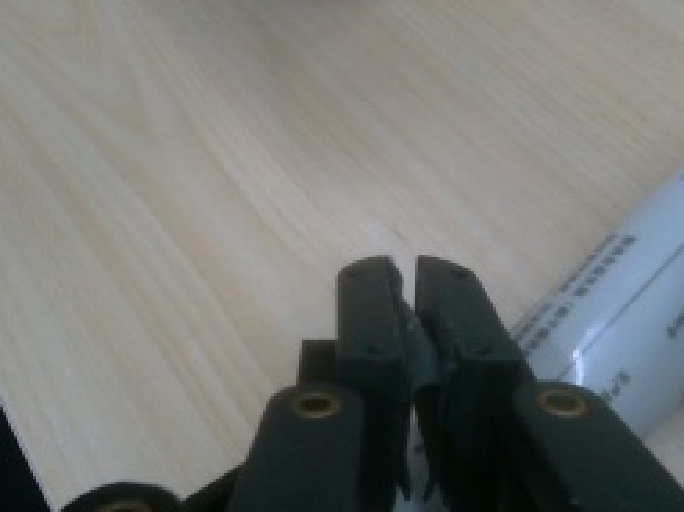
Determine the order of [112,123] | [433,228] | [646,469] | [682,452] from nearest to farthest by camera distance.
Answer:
[646,469] → [682,452] → [433,228] → [112,123]

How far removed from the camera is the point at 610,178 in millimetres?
146

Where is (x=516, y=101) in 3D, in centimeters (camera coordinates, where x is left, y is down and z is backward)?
(-4.6, -4.1, -15.8)

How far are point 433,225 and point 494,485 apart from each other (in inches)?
3.06

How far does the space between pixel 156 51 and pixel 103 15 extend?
0.083 ft

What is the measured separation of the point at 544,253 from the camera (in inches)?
5.48

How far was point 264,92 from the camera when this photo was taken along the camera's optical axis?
16.7cm

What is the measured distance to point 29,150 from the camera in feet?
0.546

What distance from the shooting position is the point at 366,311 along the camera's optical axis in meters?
0.089

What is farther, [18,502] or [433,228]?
[18,502]

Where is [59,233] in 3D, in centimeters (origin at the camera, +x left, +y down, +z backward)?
(7.2, -0.6, -15.4)

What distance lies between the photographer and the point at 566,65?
162 millimetres

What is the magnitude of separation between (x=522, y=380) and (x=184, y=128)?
0.121m

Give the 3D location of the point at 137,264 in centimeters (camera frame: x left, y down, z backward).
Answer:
(5.0, 0.2, -14.8)

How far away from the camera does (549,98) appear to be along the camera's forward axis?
0.518 feet

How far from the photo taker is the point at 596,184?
146 mm

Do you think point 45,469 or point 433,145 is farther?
point 433,145

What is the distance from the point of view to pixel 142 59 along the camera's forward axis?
0.578ft

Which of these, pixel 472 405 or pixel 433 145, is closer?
pixel 472 405

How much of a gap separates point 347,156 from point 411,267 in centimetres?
3.5

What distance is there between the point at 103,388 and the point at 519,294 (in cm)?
9.6

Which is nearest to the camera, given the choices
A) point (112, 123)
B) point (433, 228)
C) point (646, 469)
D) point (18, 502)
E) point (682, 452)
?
point (646, 469)

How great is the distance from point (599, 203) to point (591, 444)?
9.3 cm
